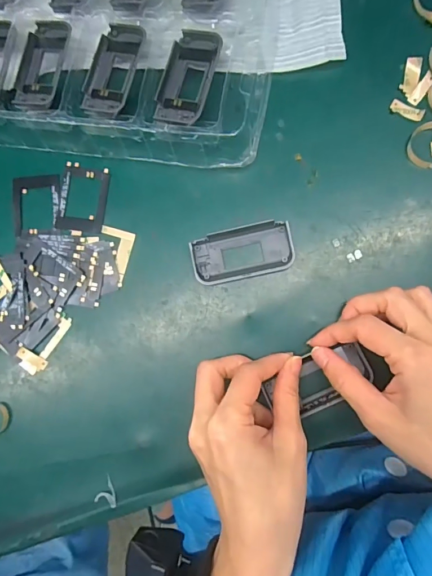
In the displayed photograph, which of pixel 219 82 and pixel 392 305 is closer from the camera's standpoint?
pixel 392 305

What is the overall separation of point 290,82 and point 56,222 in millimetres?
215

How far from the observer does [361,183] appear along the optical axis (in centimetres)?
29.5

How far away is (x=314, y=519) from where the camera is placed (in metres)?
0.29

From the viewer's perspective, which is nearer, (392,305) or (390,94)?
(392,305)

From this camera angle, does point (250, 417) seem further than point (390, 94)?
No

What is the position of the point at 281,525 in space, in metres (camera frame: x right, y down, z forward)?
(0.037, 0.134, 0.221)

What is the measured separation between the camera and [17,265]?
32.0cm

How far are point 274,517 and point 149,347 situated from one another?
146 millimetres

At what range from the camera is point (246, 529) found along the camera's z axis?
0.23m

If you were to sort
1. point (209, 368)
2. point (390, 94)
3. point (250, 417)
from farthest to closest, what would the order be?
point (390, 94), point (209, 368), point (250, 417)

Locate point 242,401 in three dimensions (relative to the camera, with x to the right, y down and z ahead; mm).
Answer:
(16, 69, 240)

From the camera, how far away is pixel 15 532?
31.3cm

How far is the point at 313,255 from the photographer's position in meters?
0.30

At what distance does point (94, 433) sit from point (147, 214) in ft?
0.57

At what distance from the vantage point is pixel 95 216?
318mm

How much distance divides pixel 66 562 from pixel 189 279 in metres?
0.45

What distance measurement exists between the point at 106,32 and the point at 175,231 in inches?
6.57

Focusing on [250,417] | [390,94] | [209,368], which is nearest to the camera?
[250,417]

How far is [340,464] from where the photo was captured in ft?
1.25

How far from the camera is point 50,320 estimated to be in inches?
12.40

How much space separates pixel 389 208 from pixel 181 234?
0.16 m

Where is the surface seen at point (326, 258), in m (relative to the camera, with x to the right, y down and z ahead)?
(0.083, -0.022, 0.296)
